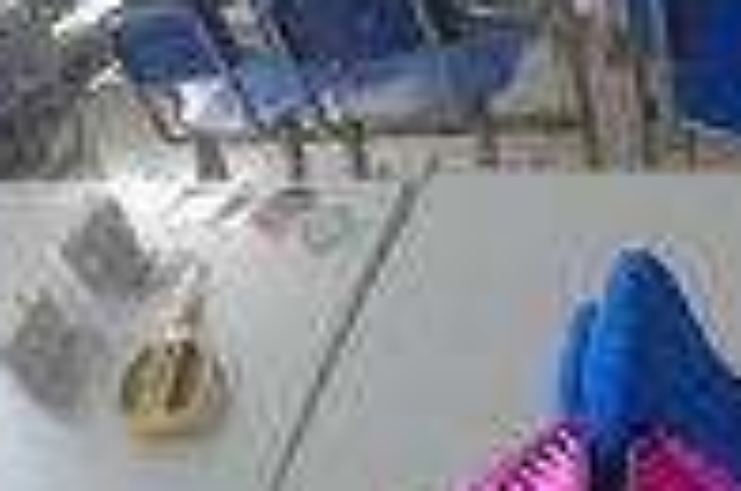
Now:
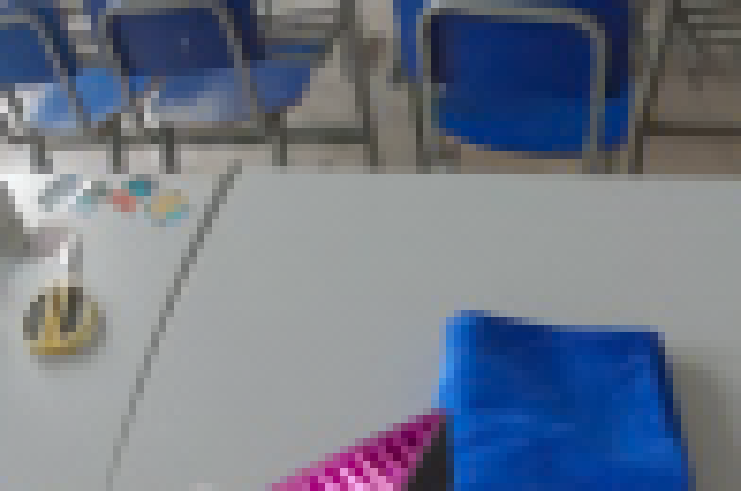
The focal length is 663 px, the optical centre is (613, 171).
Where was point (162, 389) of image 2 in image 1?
out of view
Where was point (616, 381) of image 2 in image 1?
out of view
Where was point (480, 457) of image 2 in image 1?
out of view
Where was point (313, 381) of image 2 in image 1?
out of view
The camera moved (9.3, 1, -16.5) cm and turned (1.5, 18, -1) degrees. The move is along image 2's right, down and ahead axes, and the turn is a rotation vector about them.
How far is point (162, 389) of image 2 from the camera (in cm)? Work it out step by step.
In image 1: out of view, so can't triangulate
Depth by eye ≈ 36.8 cm
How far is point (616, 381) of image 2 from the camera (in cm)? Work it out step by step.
In image 1: out of view, so can't triangulate
Depth by eye ≈ 40.5 cm
